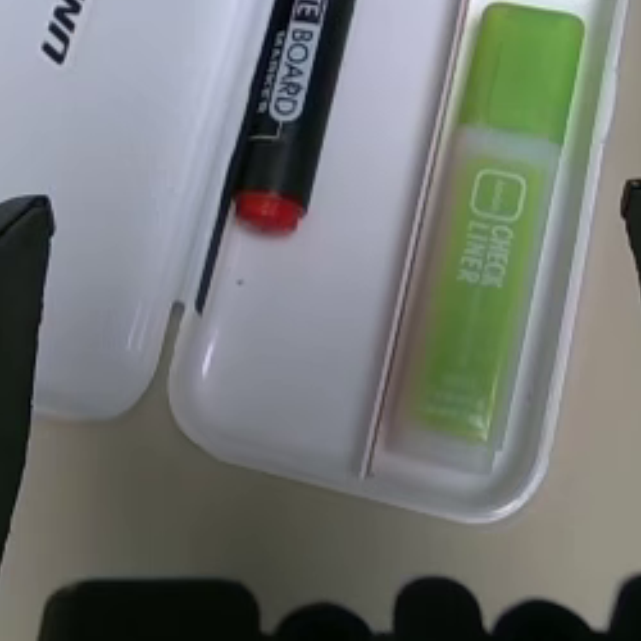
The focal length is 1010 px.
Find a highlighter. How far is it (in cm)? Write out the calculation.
Pixel: (498, 173)
Edges: (442, 461), (531, 8)
Apparent size = √((531 - 442)² + (461 - 8)²) = 462 px
Actual size ≈ 11.1 cm
Depth = focal length × actual size / apparent size = 1010 × 11.1 / 462 = 24.3 cm
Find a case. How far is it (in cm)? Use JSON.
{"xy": [60, 37], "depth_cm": 22.2}
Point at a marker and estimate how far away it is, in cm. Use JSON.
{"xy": [308, 24], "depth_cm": 25.0}
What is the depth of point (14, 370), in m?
0.11
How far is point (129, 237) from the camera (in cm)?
23.2
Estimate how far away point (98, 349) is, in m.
0.22
